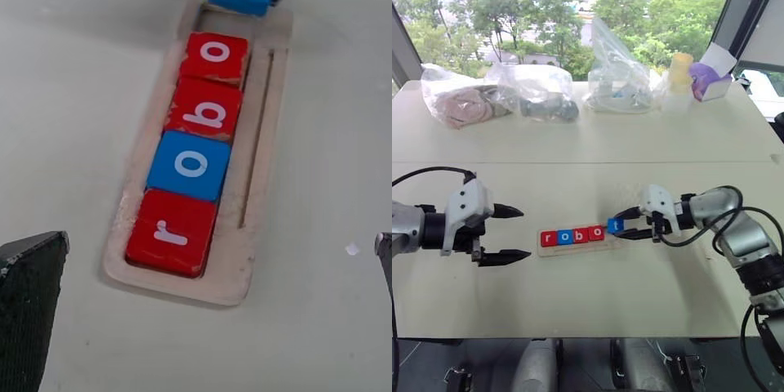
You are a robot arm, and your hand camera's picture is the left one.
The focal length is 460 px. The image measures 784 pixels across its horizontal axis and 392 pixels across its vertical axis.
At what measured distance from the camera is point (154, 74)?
9.20 inches

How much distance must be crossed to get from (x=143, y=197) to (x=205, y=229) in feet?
0.10

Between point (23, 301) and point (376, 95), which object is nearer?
point (23, 301)

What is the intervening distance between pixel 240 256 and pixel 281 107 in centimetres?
8.3

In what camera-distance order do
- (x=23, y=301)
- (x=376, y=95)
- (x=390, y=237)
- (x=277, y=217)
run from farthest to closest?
(x=376, y=95)
(x=277, y=217)
(x=390, y=237)
(x=23, y=301)

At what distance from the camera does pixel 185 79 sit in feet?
0.72

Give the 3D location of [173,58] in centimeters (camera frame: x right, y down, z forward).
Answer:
(-1.2, -7.1, 23.7)

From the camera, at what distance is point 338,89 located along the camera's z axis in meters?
0.23

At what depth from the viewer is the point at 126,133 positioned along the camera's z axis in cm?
21.5

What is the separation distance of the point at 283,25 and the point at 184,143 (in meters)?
0.10

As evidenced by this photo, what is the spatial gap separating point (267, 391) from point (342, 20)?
20.1 cm

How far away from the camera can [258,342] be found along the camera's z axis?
17.0cm

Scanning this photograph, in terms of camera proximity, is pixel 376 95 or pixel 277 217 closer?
pixel 277 217

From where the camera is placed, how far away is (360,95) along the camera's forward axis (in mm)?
230

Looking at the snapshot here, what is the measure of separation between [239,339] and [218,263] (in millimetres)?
31

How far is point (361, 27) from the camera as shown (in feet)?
0.83

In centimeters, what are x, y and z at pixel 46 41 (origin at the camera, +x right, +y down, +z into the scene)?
(-8.0, -8.2, 24.2)

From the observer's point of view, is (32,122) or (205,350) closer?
(205,350)

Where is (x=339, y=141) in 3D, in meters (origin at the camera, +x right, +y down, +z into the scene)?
(0.068, -0.025, 0.216)

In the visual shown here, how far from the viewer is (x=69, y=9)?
10.00 inches

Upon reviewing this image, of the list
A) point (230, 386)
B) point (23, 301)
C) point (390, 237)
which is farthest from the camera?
point (230, 386)

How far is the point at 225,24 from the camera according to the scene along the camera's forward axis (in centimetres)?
25.1

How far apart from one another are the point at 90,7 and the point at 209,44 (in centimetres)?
7.6
